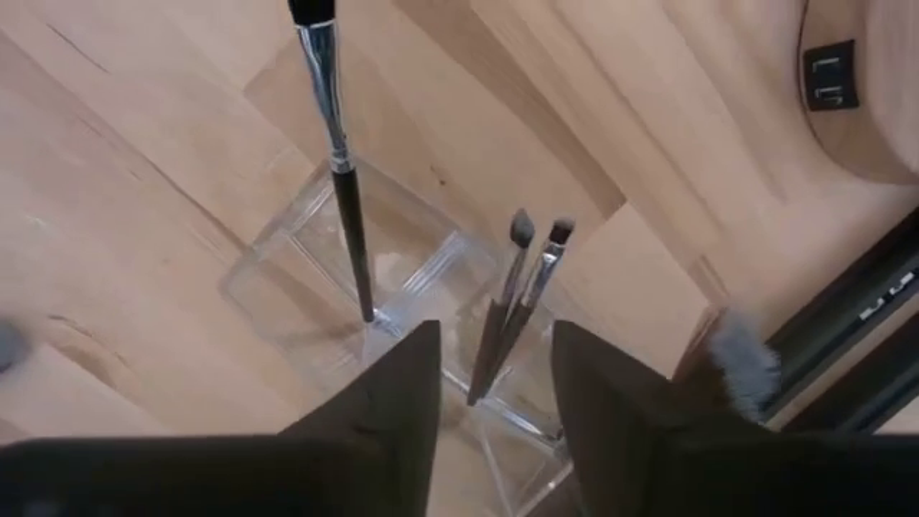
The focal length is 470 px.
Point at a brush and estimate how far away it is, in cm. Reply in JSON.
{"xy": [521, 224], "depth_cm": 21.6}
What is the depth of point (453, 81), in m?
0.199
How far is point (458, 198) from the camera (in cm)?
21.1
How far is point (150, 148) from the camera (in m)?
0.189
